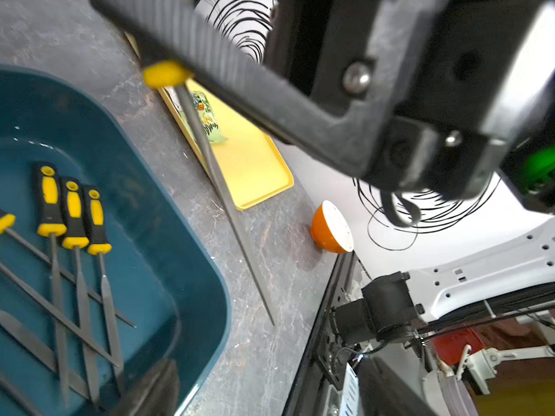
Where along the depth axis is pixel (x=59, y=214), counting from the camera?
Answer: 20.5 centimetres.
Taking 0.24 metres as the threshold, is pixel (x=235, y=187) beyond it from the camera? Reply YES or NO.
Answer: YES.
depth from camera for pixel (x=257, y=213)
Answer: 46.0 centimetres.
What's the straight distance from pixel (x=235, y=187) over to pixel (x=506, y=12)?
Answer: 39.7 centimetres.
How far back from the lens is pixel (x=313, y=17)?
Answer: 9.0 centimetres.
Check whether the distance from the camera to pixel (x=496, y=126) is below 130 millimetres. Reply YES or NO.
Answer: YES.
